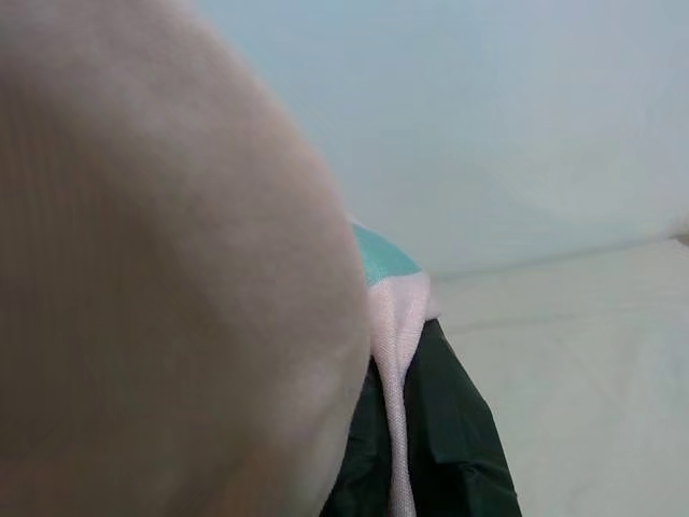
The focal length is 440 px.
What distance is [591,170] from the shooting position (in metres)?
0.841

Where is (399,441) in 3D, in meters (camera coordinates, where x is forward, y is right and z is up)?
(0.067, 0.008, -0.028)

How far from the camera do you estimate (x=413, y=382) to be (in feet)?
0.233

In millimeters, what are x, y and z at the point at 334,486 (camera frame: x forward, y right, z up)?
(70, -2, -36)

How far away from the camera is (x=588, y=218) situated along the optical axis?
2.917 feet

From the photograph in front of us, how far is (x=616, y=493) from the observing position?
0.492 meters

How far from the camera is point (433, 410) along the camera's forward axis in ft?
0.219

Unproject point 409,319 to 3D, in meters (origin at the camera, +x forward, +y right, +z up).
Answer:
(0.085, 0.012, -0.012)

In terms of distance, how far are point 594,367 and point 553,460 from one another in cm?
18.6

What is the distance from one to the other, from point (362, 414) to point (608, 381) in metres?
0.685

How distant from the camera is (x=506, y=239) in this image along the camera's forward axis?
0.878 m

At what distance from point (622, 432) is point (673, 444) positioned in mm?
53

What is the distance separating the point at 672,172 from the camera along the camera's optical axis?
2.869 feet

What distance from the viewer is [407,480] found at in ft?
0.216

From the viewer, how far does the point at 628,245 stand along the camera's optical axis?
3.034 feet
